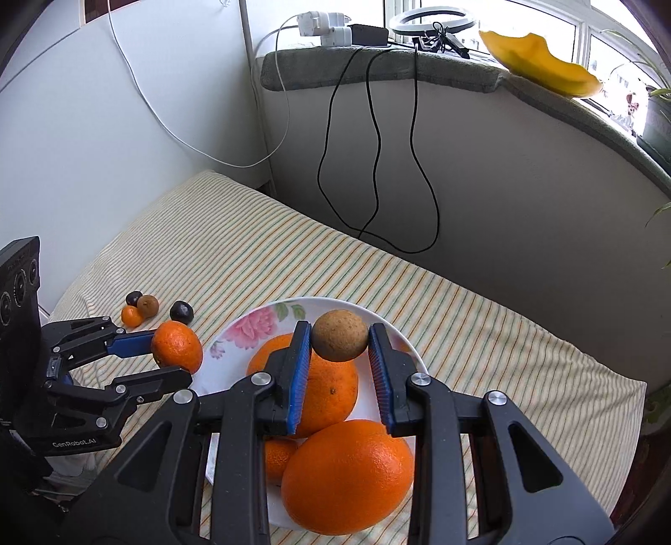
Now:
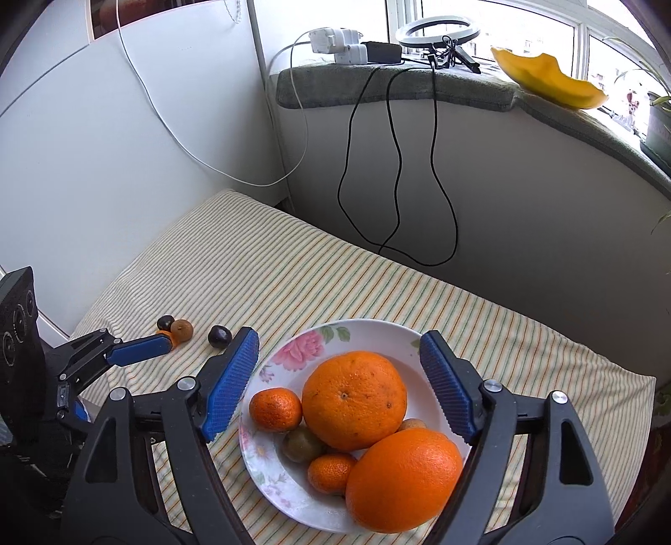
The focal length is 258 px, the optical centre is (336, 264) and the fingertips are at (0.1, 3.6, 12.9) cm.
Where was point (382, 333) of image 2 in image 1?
[339, 313]
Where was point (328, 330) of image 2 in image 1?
[283, 307]
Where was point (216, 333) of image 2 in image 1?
[178, 308]
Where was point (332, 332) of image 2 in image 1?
[286, 310]
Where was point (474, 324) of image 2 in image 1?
[445, 311]
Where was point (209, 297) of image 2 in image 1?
[177, 274]
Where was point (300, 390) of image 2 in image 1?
[246, 368]
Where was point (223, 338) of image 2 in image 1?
[184, 314]
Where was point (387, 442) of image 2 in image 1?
[328, 433]
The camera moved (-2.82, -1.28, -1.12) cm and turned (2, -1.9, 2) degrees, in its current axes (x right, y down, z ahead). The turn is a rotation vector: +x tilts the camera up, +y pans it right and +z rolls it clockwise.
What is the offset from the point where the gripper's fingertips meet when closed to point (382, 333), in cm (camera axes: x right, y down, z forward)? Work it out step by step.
Same point in image 1: (339, 313)
Lens distortion: small
Corrected for the turn = (339, 313) rotated by (-2, 1.9, -2) degrees = (349, 322)
Parallax in x = 349 - 382 = -33 px
Pixels from centre = 349 - 336 = 13 px
Depth = (focal length * move right - pixels from centre * move ahead) / parallax = (258 * (-2.82) - 13 * (-1.12)) / (-33) = (-727.56 - (-14.56)) / (-33) = -713 / (-33) = 21.6 cm
Right of the camera ~ 4.0 cm
Down from the camera ~ 5.9 cm
Offset = (right, down, depth) - fingertips = (4.0, 5.9, 21.6) - (0.1, 3.6, 12.9) = (3.9, 2.3, 8.7) cm
Would closing now pinch that exact spot? no
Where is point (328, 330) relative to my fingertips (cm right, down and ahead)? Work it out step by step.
Same point in image 1: (283, 307)
Lens distortion: small
Corrected for the turn = (283, 307) rotated by (-2, 1.9, -2) degrees = (293, 318)
Parallax in x = 293 - 328 = -35 px
Pixels from centre = 293 - 336 = -43 px
Depth = (focal length * move right - pixels from centre * move ahead) / parallax = (258 * (-2.82) - (-43) * (-1.12)) / (-35) = (-727.56 - 48.16) / (-35) = -775.72 / (-35) = 22.2 cm
Right of the camera = (x - centre x) * depth / focal length = (328 - 336) * 22.2 / 258 = -0.7 cm
Down from the camera = (y - centre y) * depth / focal length = (330 - 264) * 22.2 / 258 = 5.7 cm
Offset = (right, down, depth) - fingertips = (-0.7, 5.7, 22.2) - (0.1, 3.6, 12.9) = (-0.8, 2.1, 9.3) cm
Would closing now pinch that exact spot? no
